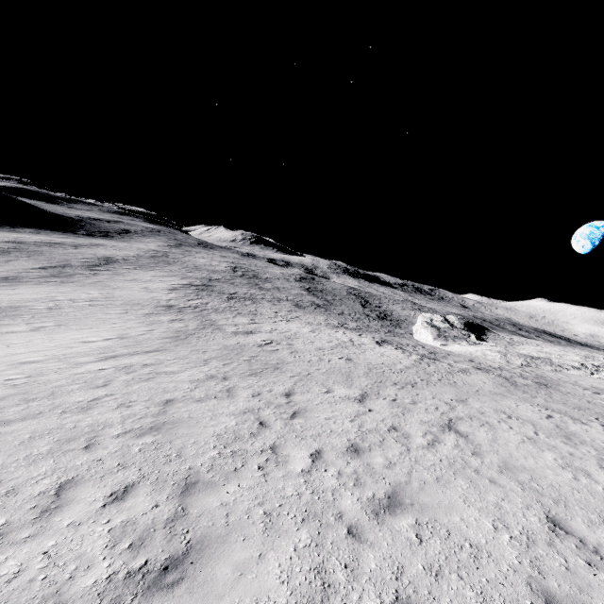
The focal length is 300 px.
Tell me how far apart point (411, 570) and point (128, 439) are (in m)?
6.38

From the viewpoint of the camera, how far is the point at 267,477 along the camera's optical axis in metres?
6.33

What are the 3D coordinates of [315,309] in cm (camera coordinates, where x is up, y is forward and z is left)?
(-129, 5516, -250)

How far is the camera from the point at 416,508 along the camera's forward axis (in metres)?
5.87

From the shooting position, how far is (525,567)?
473 cm

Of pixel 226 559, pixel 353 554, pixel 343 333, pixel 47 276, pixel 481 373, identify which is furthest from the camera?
pixel 47 276

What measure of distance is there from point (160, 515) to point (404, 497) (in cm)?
459

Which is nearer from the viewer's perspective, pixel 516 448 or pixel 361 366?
pixel 516 448

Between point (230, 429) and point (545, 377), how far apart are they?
2591cm

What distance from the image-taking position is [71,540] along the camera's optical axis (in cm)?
444

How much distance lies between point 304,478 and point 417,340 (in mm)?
44885

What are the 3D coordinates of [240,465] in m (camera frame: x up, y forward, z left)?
(-3.59, 6.61, 1.35)

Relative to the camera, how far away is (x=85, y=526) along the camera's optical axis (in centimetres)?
470

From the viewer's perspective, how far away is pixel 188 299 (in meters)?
40.2

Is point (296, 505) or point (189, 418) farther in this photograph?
point (189, 418)

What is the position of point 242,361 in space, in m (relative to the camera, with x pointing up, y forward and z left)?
(-3.03, 15.27, 3.03)

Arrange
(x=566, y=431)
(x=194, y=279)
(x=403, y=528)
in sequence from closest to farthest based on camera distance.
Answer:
(x=403, y=528) < (x=566, y=431) < (x=194, y=279)

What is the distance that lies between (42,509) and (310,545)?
14.5 ft

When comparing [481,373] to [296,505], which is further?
[481,373]

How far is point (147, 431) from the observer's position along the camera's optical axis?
758 cm

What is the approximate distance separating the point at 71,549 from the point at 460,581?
5.61 metres

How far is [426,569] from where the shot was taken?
4.54 metres

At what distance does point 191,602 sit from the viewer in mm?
3729
